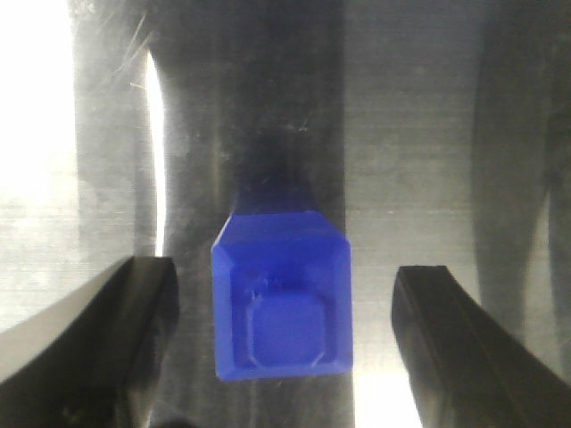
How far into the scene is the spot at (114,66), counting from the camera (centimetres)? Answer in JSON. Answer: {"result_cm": 19.8}
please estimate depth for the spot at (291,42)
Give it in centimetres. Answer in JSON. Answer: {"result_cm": 20.2}
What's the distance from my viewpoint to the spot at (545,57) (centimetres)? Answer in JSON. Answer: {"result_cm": 20.8}
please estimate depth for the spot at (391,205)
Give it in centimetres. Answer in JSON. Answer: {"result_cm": 20.8}
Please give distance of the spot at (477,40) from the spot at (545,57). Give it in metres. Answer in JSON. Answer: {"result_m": 0.033}
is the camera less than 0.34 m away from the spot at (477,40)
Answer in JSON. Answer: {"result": true}
